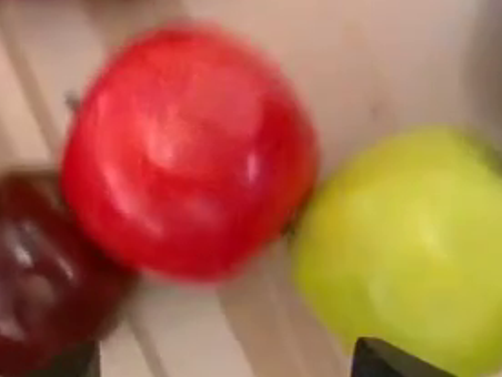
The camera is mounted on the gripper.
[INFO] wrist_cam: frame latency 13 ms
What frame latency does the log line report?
The log line reports a frame latency of 13 ms.
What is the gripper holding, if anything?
The gripper does not appear to be holding anything.
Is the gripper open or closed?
It is open
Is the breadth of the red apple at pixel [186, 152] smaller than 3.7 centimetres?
no
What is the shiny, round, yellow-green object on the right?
An apple
